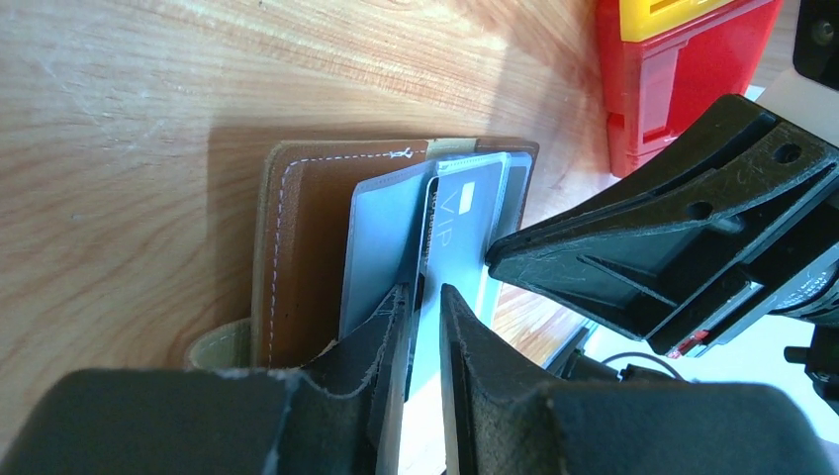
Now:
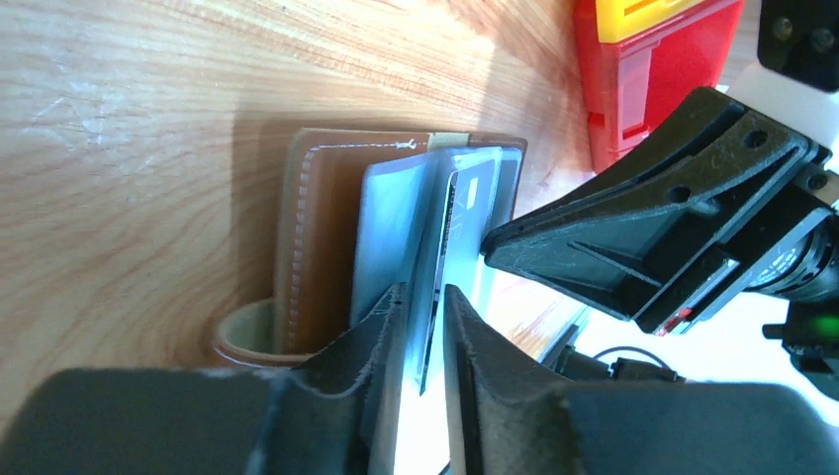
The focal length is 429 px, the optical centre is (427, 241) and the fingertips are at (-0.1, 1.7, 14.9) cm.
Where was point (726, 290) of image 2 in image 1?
[748, 313]
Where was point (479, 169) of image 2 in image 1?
[473, 173]
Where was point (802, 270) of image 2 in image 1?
[833, 295]
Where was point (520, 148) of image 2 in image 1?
[531, 153]
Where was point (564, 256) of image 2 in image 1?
[573, 270]
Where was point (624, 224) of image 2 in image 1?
[639, 239]
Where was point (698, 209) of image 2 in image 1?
[719, 226]
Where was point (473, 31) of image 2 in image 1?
[482, 27]
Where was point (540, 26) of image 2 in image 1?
[559, 22]
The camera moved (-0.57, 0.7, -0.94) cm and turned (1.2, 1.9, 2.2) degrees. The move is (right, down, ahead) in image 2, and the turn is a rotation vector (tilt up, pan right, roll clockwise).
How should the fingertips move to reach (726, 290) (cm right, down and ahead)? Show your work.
Match in image 1: (748, 313)
Lens distortion: small
Corrected for the turn = (748, 313) rotated by (-1.2, -1.9, -2.2) degrees = (730, 309)
Disparity in y = 309 − 290 = 19 px
Pixels from centre = 309 − 241 = 68 px
Depth = (focal length × move down − pixels from centre × move ahead) ÷ disparity = (429 × 0.7 − 68 × (-0.94)) ÷ 19 = (300.3 − (-63.92)) ÷ 19 = 364.22 ÷ 19 = 19.2 cm
Right of the camera ≈ 13.6 cm
Down from the camera ≈ 2.2 cm
From the fingertips = (right, down, depth) − fingertips = (13.6, 2.2, 19.2) − (-0.1, 1.7, 14.9) = (13.7, 0.5, 4.3) cm
Between the fingers? no
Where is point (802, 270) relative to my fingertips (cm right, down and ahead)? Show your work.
Match in image 1: (833, 295)
Lens distortion: small
Corrected for the turn = (833, 295) rotated by (-1.2, -1.9, -2.2) degrees = (810, 287)
Disparity in y = 287 − 270 = 17 px
Pixels from centre = 287 − 241 = 46 px
Depth = (focal length × move down − pixels from centre × move ahead) ÷ disparity = (429 × 0.7 − 46 × (-0.94)) ÷ 17 = (300.3 − (-43.24)) ÷ 17 = 343.54 ÷ 17 = 20.2 cm
Right of the camera ≈ 18.0 cm
Down from the camera ≈ 1.4 cm
From the fingertips = (right, down, depth) − fingertips = (18.0, 1.4, 20.2) − (-0.1, 1.7, 14.9) = (18.1, -0.3, 5.3) cm
Between the fingers? no
